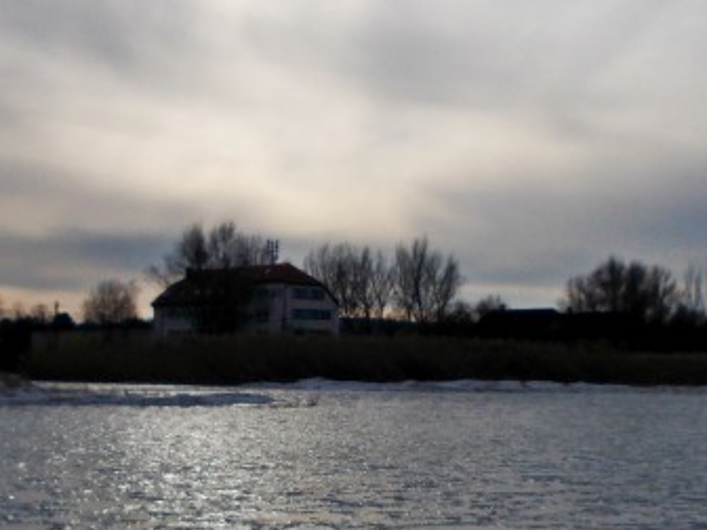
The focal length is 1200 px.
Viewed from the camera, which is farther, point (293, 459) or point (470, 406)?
point (470, 406)

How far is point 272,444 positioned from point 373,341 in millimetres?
19792

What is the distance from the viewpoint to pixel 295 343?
29.2m

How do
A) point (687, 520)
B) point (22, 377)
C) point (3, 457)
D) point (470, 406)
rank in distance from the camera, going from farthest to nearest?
1. point (22, 377)
2. point (470, 406)
3. point (3, 457)
4. point (687, 520)

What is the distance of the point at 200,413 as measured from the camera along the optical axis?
51.3ft

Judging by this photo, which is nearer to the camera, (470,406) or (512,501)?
(512,501)

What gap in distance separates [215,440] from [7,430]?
2.38m

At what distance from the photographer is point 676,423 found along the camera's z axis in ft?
47.3

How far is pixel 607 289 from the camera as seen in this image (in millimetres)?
69205

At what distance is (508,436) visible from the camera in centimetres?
1176

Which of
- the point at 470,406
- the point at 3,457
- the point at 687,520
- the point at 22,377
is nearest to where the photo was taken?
the point at 687,520

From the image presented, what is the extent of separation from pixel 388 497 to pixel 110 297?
73.4 m

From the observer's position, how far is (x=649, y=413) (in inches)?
666

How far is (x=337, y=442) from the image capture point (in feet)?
35.2

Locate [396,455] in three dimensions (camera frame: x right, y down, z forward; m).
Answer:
(0.34, 1.52, 9.45)

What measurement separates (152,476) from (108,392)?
13.4m

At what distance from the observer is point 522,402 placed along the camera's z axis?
20277mm

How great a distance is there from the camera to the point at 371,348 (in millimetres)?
29412

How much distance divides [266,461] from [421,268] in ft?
213

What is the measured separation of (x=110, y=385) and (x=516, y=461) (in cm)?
1679

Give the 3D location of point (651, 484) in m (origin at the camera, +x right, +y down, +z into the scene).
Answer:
(1.85, 1.38, 7.50)

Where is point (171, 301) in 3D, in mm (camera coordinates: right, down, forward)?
(-9175, 1890, 59874)

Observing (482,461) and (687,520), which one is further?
(482,461)
